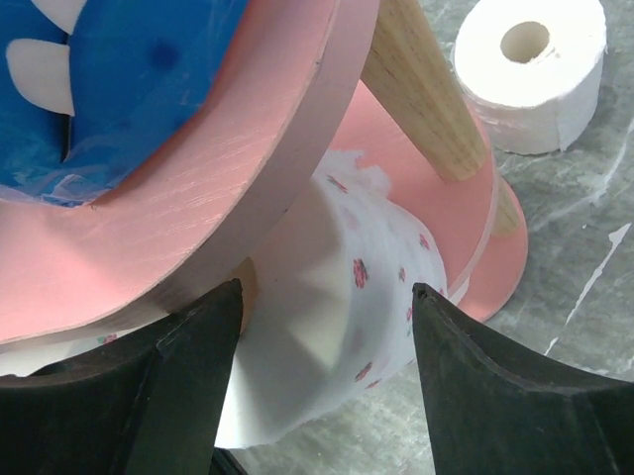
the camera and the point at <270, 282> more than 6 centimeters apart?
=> Yes
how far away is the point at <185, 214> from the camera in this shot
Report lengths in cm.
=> 9.5 centimeters or so.
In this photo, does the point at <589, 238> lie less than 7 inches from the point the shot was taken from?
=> No
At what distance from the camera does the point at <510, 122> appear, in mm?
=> Roughly 344 millimeters from the viewpoint.
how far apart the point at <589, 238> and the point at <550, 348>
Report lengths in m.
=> About 0.102 meters.
